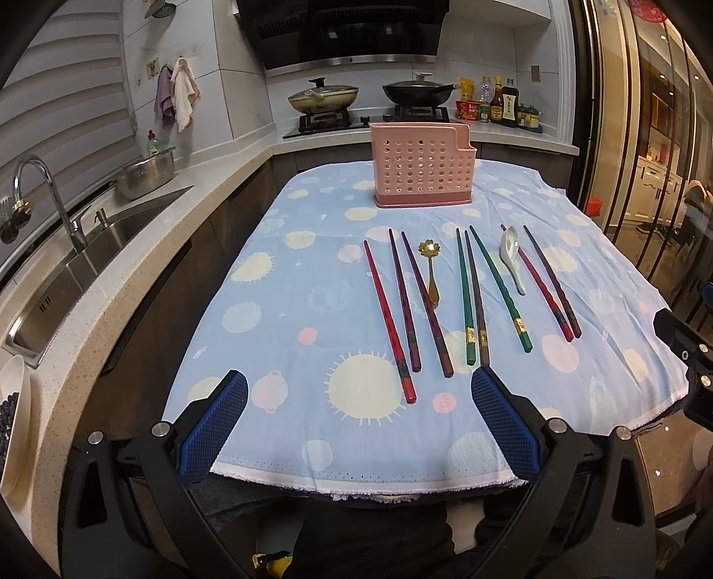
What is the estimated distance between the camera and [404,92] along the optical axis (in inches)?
36.61

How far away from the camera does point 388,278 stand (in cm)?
31.7

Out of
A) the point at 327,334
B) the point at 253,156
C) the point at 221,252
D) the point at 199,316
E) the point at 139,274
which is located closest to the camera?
the point at 327,334

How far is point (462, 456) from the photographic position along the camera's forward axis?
160 millimetres

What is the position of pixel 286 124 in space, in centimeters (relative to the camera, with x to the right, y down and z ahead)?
(-39.4, -92.0, 129.5)

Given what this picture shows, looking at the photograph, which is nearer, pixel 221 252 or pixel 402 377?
pixel 402 377

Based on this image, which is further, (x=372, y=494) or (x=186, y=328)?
(x=186, y=328)

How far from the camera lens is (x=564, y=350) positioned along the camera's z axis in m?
0.211

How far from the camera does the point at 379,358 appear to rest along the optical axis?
0.235 metres

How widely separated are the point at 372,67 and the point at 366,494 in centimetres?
161.3

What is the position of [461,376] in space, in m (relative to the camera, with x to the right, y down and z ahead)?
(0.088, 0.073, 0.211)

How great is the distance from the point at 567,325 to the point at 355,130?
0.957 meters

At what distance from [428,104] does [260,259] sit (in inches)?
42.30

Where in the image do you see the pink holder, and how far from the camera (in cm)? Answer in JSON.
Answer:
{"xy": [421, 172], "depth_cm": 42.3}

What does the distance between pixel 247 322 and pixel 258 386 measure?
85mm

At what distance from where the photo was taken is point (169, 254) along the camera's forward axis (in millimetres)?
365

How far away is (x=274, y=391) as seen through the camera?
216 mm

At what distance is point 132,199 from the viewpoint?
0.670m
